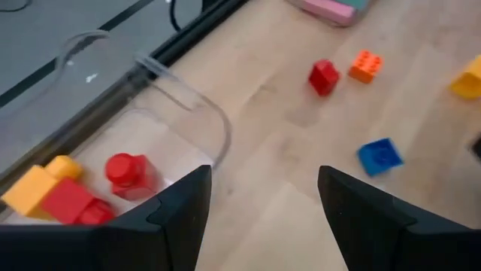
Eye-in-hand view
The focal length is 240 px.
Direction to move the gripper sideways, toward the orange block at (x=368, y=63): right.
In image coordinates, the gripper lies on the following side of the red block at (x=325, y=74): left.
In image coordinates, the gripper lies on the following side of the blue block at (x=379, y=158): left.
